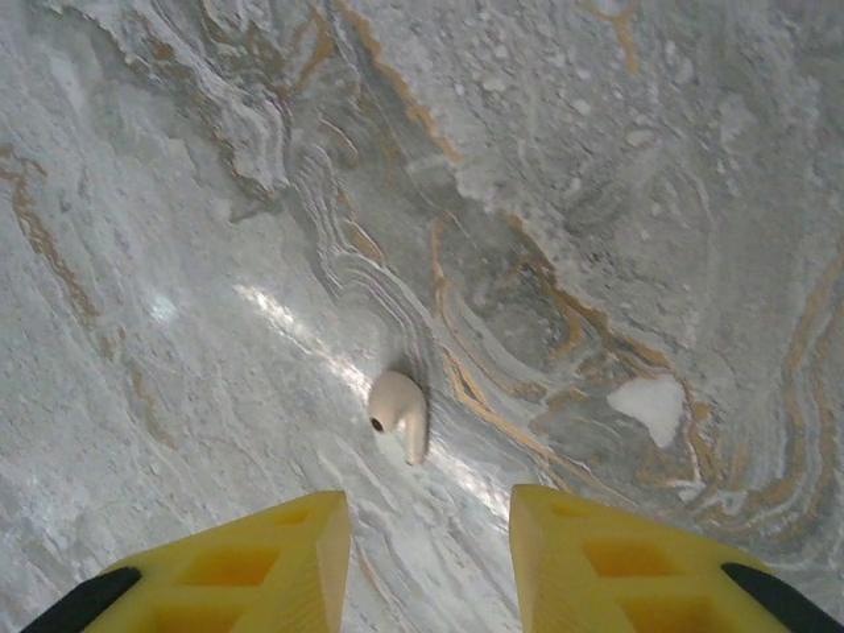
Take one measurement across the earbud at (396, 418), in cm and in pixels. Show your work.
Physical size ≈ 1.8 cm
Endpoints: (368, 418), (426, 418)
Apparent size = 426 - 368 = 58 px
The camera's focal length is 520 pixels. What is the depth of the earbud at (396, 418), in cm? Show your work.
Distance = focal length × physical size / apparent size = 520 × 1.8 / 58 = 16.1 cm
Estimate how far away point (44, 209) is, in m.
0.17
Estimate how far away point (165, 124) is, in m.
0.16
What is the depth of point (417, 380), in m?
0.16
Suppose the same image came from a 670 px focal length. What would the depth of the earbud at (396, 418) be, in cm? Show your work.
Distance = focal length × physical size / apparent size = 670 × 1.8 / 58 = 20.8 cm
